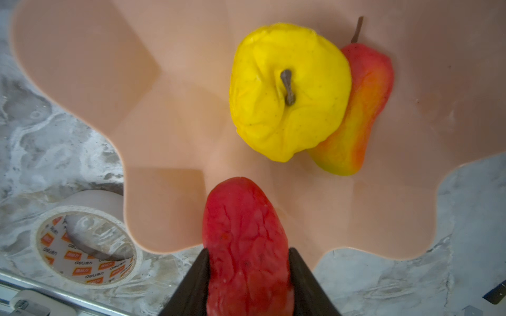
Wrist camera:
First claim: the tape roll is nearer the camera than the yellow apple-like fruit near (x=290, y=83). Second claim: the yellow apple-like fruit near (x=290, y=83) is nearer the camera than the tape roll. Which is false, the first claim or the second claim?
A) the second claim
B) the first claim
B
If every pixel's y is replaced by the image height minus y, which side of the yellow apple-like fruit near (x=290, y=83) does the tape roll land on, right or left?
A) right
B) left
B
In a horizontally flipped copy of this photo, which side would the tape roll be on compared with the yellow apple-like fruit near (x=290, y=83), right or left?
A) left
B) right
B
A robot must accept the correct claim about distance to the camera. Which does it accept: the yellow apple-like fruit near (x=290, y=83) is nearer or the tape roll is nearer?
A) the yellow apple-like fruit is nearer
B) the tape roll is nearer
A
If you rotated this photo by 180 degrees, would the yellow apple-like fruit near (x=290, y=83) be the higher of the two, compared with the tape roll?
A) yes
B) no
B
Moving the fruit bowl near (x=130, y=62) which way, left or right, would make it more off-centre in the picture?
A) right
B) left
B
